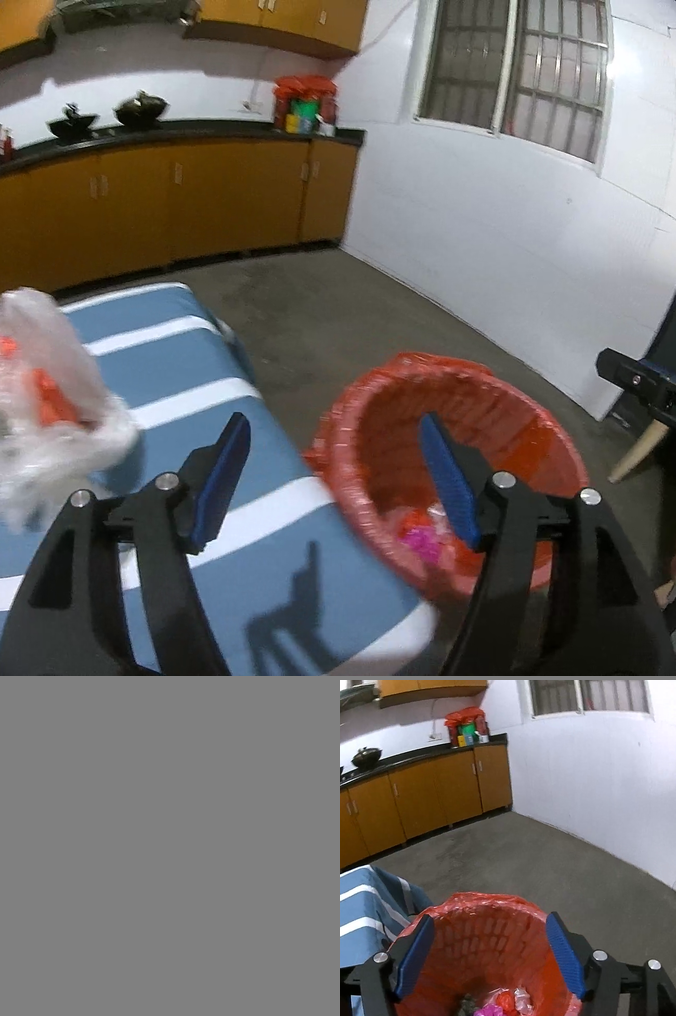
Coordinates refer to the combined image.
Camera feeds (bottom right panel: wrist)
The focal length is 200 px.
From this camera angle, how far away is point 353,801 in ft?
4.10

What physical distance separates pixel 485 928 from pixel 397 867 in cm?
135.7

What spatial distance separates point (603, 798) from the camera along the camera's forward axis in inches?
48.72

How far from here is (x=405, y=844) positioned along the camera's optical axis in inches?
68.14

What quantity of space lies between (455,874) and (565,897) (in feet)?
2.32

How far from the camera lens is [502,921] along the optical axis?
0.33 meters

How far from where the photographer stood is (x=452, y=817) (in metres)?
1.85

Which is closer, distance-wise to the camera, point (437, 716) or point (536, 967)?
point (536, 967)

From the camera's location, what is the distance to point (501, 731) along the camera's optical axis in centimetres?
184.6

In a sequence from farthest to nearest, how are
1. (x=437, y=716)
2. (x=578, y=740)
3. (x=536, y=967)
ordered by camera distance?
1. (x=437, y=716)
2. (x=578, y=740)
3. (x=536, y=967)

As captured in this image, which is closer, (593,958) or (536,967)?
(593,958)

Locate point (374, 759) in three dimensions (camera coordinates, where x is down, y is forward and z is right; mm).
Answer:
(-833, 1384, -1170)

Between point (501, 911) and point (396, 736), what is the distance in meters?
2.21

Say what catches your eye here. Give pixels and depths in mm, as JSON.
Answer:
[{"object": "bin", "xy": [491, 914], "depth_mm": 330}]

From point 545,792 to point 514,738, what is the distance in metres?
0.63

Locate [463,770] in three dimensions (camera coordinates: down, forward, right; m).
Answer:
(-0.720, 1.727, -0.396)

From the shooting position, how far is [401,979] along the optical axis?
2.31 inches

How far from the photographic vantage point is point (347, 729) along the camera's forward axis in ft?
4.25
